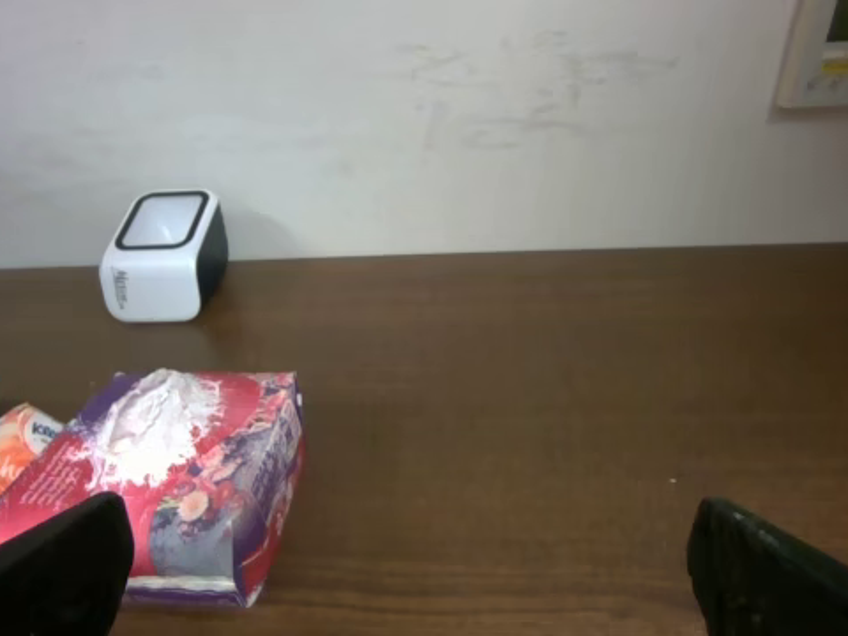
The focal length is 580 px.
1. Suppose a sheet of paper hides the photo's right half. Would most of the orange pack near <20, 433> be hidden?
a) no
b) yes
a
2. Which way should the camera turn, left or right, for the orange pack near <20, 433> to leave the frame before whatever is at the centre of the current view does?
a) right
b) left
a
